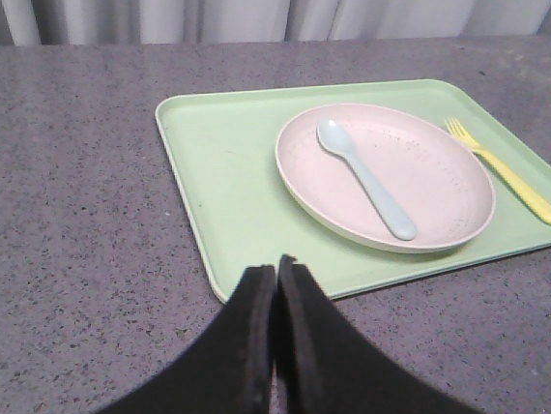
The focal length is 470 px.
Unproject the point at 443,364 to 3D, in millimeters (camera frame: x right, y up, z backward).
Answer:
(112, -105, -324)

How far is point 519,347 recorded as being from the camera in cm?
34.2

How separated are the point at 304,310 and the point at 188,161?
0.353 metres

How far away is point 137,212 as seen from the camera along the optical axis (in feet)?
1.249

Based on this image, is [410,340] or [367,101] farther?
[367,101]

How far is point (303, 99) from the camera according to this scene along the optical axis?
1.764 ft

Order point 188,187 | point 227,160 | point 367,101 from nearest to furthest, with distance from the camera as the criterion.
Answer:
point 188,187
point 227,160
point 367,101

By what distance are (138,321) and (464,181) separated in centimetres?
31.4

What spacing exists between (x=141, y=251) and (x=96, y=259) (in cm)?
3.2

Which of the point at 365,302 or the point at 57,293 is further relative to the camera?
the point at 365,302

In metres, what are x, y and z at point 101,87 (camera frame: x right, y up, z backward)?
(-0.185, 0.127, -0.500)

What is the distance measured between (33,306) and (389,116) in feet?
1.204

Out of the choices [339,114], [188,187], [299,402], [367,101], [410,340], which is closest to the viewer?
[299,402]

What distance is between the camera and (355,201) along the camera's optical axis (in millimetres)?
416

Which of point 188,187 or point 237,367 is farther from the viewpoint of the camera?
point 188,187

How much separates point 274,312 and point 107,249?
0.894 ft

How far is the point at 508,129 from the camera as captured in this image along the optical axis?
0.562 metres

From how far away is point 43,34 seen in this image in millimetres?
558

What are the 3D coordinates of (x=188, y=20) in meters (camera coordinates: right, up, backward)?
(-0.114, 0.242, -0.610)

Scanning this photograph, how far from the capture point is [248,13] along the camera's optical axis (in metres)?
0.612

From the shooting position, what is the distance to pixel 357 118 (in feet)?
1.623

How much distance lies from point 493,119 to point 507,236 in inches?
7.31

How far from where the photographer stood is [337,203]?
41.1 cm
